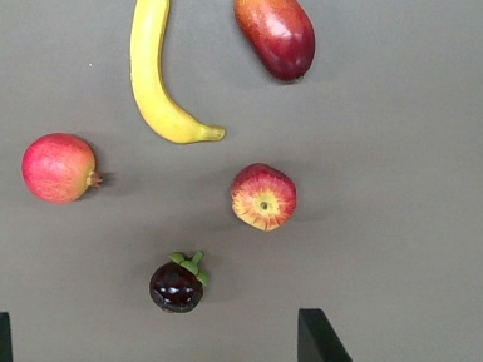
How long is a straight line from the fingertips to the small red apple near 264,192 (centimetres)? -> 35.5 centimetres
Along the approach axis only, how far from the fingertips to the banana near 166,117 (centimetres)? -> 37.2 centimetres
